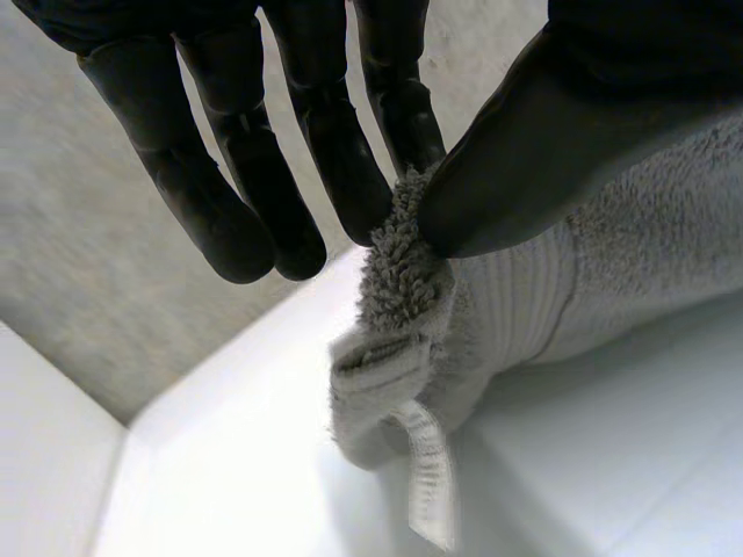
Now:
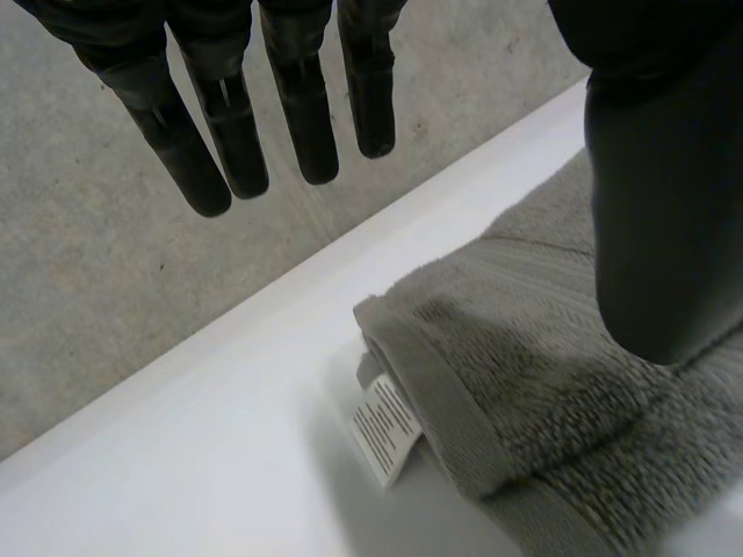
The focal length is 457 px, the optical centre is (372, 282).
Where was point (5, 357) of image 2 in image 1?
[153, 304]
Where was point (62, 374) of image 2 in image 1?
[201, 318]
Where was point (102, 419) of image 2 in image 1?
[266, 351]
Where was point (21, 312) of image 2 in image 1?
[165, 262]
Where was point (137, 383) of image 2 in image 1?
[281, 320]
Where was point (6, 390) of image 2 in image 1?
[156, 334]
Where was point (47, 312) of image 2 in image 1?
[187, 261]
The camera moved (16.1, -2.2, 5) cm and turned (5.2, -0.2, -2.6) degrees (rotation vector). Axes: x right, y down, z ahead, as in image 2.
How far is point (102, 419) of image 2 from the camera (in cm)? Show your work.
In image 1: (266, 351)
Lens distortion: small
Without the rotation = (266, 351) rotated by (-5.2, 0.2, 2.6) degrees = (262, 389)
Shift in x = 262 - 102 = 160 px
Pixels from centre = 262 - 372 = -110 px
Depth = (focal length * move right - pixels from centre * move ahead) / shift = (457 * 16.1 - (-110) * 5) / 160 = (7357.7 - (-550)) / 160 = 7907.7 / 160 = 49.4 cm
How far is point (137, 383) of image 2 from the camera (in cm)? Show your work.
In image 1: (281, 320)
Lens distortion: small
Without the rotation = (281, 320) rotated by (-5.2, 0.2, 2.6) degrees = (279, 358)
Shift in x = 279 - 137 = 142 px
Pixels from centre = 279 - 372 = -93 px
Depth = (focal length * move right - pixels from centre * move ahead) / shift = (457 * 16.1 - (-93) * 5) / 142 = (7357.7 - (-465)) / 142 = 7822.7 / 142 = 55.1 cm
